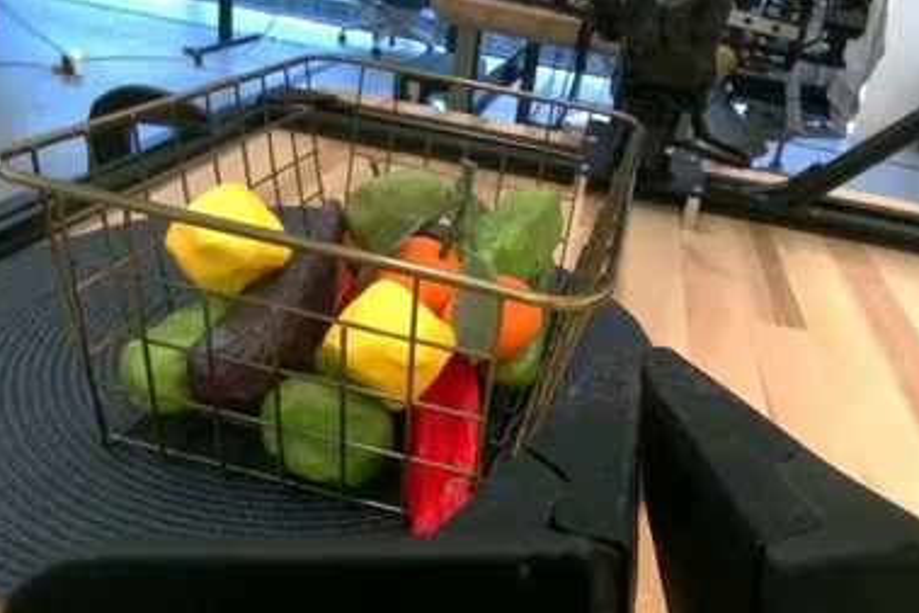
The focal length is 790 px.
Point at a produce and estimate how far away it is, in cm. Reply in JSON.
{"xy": [309, 398], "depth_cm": 31.3}
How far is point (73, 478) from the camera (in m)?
0.306
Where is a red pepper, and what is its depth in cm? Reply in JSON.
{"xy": [444, 434], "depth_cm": 31.8}
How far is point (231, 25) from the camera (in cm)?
444.2
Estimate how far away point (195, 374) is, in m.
0.316
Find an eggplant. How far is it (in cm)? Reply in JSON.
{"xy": [267, 337], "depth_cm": 32.9}
